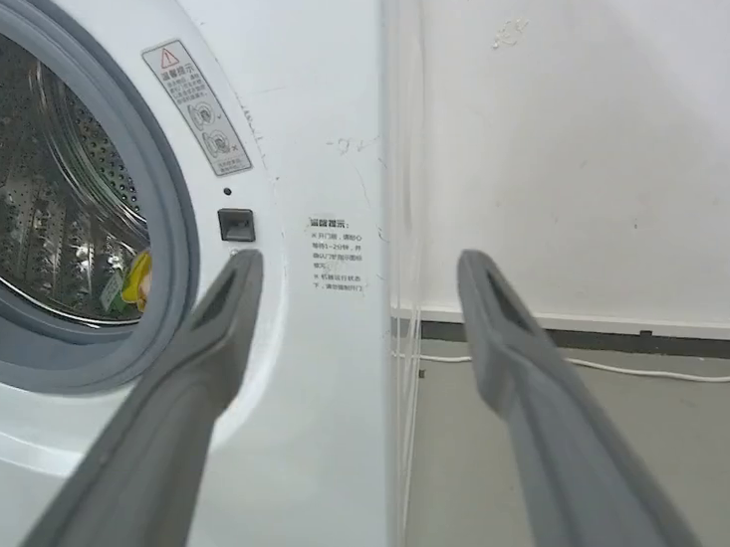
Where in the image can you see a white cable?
[657,371]

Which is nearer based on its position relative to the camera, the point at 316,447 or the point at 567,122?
the point at 316,447

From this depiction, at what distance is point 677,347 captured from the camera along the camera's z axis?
85.8cm

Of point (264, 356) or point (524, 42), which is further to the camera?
point (524, 42)

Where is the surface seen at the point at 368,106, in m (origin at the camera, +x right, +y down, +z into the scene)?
(0.002, -0.083, 0.237)

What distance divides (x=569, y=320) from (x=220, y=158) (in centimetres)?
75.6

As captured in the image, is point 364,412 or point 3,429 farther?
point 3,429

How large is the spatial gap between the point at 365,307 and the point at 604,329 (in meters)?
0.713

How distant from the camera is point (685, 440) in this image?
2.397 ft

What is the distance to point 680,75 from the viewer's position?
673mm

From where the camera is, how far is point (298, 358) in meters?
0.323

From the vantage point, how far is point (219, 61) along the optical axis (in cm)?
23.8

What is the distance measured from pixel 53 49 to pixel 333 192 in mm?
183

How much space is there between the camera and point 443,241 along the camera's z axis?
0.862m

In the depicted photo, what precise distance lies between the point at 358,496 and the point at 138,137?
0.298m

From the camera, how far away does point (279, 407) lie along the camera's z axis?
348 mm

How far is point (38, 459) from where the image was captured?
17.69 inches

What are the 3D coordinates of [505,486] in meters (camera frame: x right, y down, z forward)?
(0.189, 0.288, 0.688)
